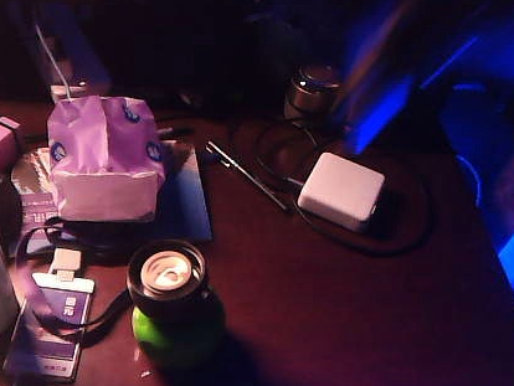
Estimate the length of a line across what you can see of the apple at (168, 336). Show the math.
True size ≈ 7.3 cm
Edges: (138, 342), (224, 327)
Size in pixels = sqrt((224 - 138)^2 + (342 - 327)^2) = 87 px
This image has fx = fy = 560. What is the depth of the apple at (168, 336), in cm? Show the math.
Depth = focal length * true size / size in pixels = 560 * 7.3 / 87 = 47.0 cm
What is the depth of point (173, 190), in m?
0.630
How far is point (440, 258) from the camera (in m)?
0.613
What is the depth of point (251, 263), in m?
0.589
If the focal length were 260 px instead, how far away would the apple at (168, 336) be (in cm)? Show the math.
Depth = focal length * true size / size in pixels = 260 * 7.3 / 87 = 21.8 cm
